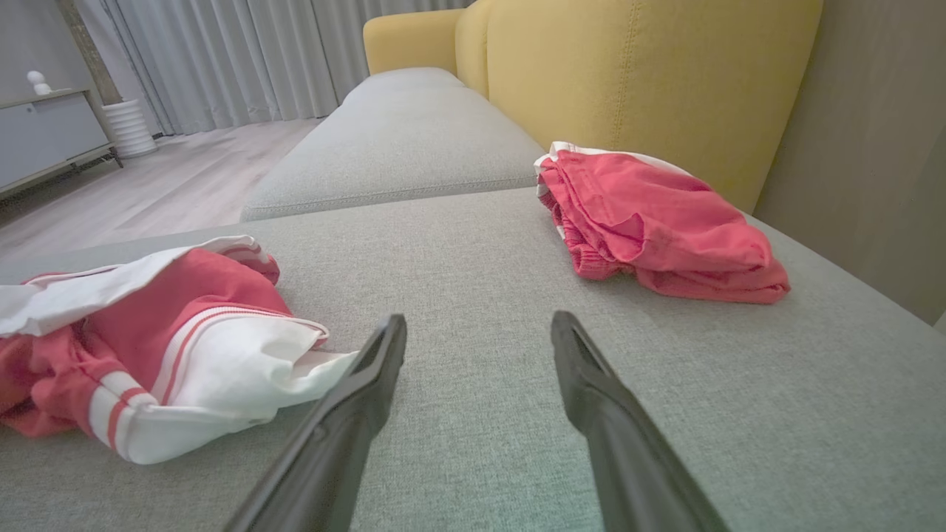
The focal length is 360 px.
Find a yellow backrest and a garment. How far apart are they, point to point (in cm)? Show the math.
Yellow backrest: pixel (661, 78), depth: about 47.8 cm
Garment: pixel (648, 226), depth: about 20.3 cm
Offset across the image: about 29.6 cm
Depth offset = 47.8 - 20.3 = 27.5 cm
Straight-line distance = sqrt(offset across the image^2 + depth offset^2) = sqrt(29.6^2 + 27.5^2) = 40.4 cm
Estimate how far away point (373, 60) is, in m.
2.403
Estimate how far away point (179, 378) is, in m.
0.149
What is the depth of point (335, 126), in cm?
87.3
